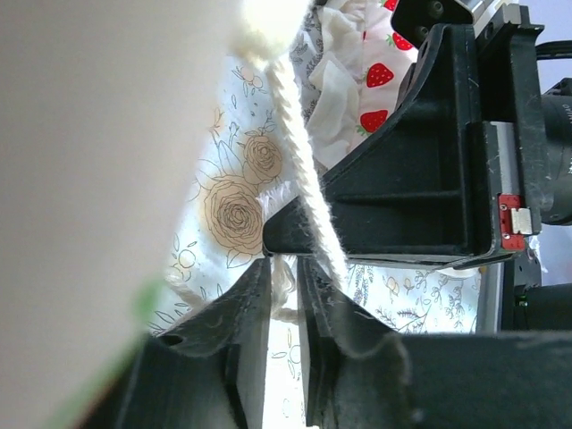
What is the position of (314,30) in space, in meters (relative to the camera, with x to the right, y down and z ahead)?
(0.021, -0.136, 0.284)

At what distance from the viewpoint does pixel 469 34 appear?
0.159 metres

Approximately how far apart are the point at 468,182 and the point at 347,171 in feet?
0.154

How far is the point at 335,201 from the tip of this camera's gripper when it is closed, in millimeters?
34

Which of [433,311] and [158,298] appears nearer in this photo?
[158,298]

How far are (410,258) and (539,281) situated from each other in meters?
0.363

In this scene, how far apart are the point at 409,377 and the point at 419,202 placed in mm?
129

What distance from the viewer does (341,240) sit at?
0.154 meters

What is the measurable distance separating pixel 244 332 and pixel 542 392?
0.060m

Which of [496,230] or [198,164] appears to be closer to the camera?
[496,230]

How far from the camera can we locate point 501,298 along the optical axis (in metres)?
0.365

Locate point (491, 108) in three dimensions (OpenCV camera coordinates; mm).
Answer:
(83, -43, 154)

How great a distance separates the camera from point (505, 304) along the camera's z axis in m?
0.364

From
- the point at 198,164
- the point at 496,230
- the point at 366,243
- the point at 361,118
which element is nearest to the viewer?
the point at 496,230

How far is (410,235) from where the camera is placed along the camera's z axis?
0.497ft

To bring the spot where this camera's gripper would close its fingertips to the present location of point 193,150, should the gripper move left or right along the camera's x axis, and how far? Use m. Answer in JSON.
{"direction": "left", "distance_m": 0.045}

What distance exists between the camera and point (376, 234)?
15.3 cm

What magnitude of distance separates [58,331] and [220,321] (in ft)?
0.272

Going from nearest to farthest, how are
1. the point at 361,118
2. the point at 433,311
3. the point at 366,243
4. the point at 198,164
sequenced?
the point at 366,243 < the point at 198,164 < the point at 361,118 < the point at 433,311

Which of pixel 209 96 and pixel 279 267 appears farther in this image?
pixel 209 96

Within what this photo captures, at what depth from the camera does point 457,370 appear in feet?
0.101

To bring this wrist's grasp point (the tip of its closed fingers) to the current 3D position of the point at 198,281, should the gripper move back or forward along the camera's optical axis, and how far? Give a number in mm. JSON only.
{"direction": "forward", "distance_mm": 23}

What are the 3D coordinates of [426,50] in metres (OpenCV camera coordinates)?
(0.061, -0.070, 0.164)

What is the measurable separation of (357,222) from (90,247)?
0.105 m

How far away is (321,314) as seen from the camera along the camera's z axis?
88mm

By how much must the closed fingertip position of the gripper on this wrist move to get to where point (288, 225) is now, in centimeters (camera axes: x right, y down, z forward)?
(0.1, -1.6, 0.8)

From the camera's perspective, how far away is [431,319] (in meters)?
0.284
